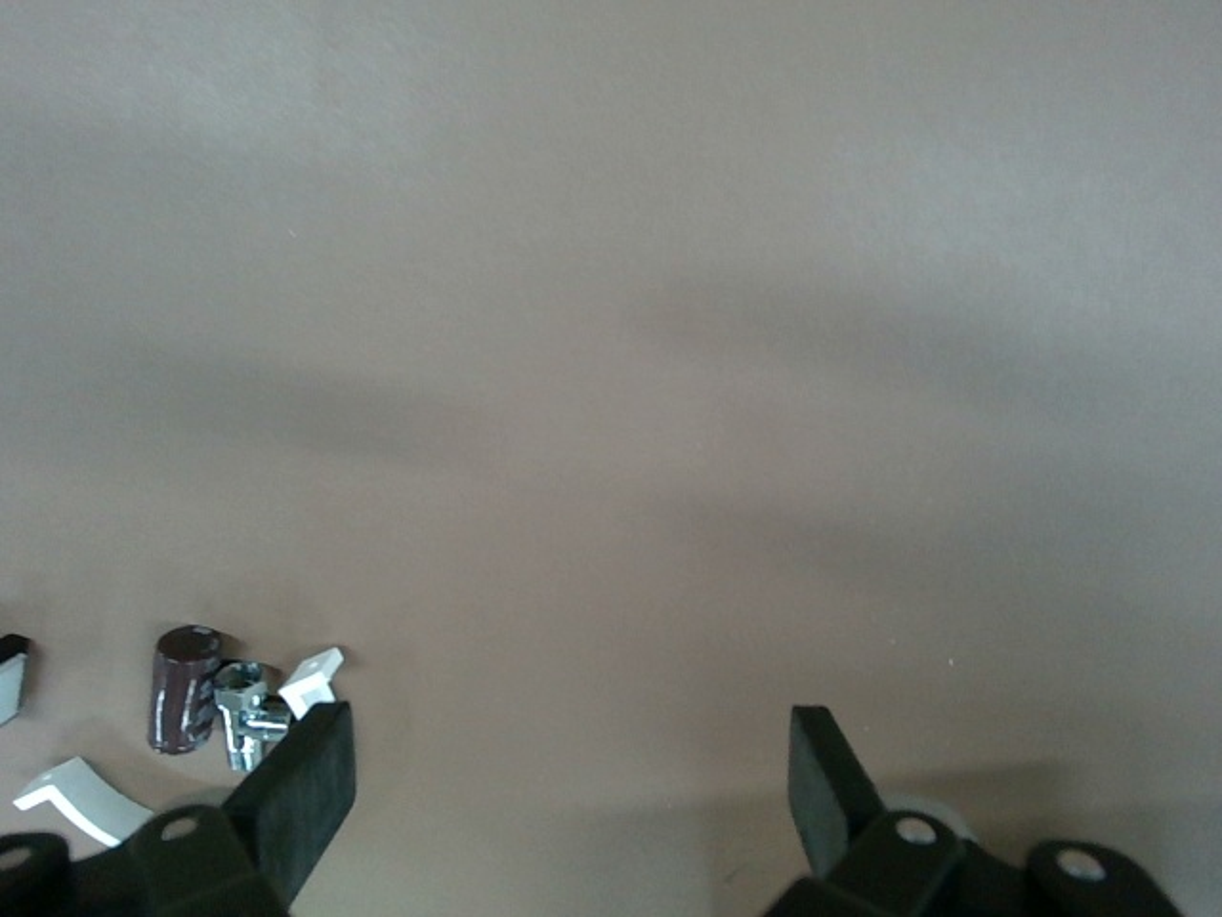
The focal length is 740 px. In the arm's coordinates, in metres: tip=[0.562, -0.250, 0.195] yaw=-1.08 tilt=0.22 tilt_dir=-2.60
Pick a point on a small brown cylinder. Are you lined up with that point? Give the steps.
Small brown cylinder: at (184, 688)
Spot straight below the gripper: (589, 467)
Error right in the picture: about -0.208 m
Error up in the picture: about -0.105 m
Picture right, in the arm's axes = (cos(yaw), sin(yaw)) = (cos(-1.08), sin(-1.08)) = (0.471, -0.882)
Picture up, in the arm's axes = (-sin(yaw), cos(yaw)) = (0.882, 0.471)
Move = error right * picture right + error up * picture up = -0.208 * (0.471, -0.882) + (-0.105) * (0.882, 0.471) = (-0.191, 0.134) m
Goal = tip + move = (0.562, -0.250) + (-0.191, 0.134) = (0.371, -0.116) m
Length of the move = sqrt((-0.191)^2 + 0.134^2) = 0.233 m
Lined up (within 0.02 m)? 0.233 >= 0.02, so no
